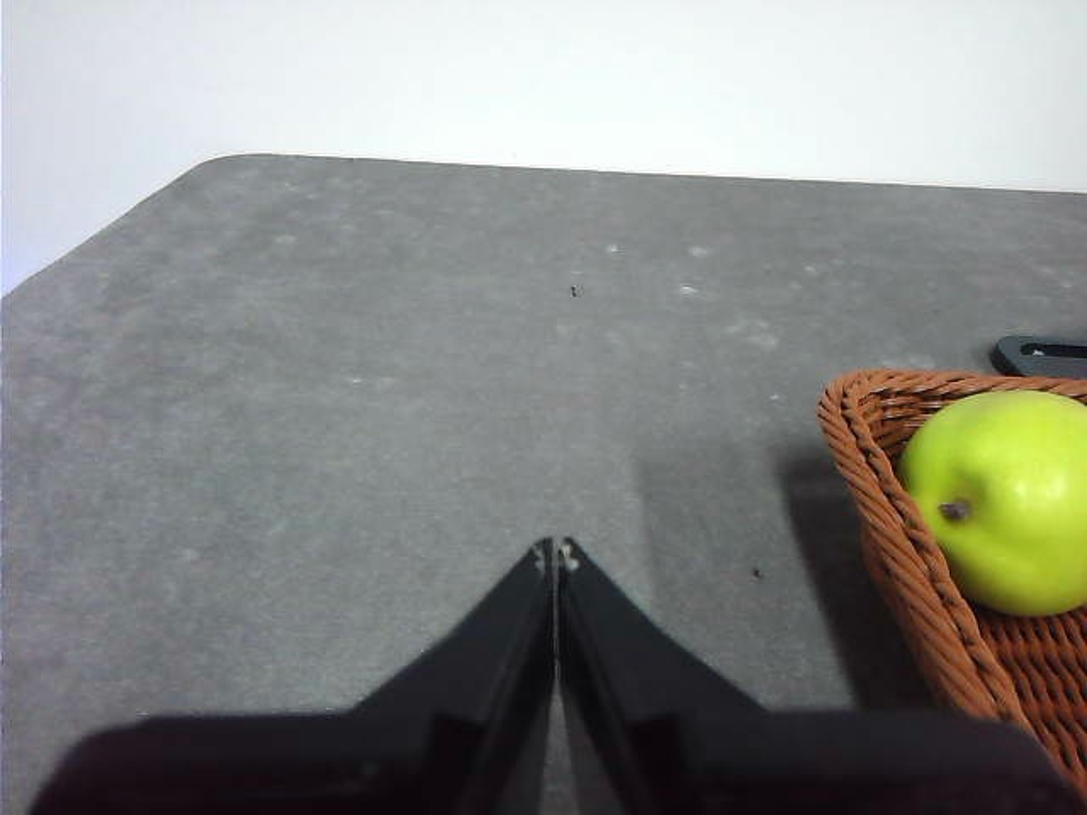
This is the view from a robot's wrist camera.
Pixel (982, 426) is 3.2 inches above the work surface.
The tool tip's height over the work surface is 4.7 inches.
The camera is 8.5 inches above the work surface.
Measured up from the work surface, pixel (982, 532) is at 2.4 inches.
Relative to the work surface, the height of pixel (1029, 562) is 2.2 inches.
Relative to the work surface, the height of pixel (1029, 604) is 1.6 inches.
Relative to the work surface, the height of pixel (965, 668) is 2.5 inches.
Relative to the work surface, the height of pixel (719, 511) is 0.0 inches.
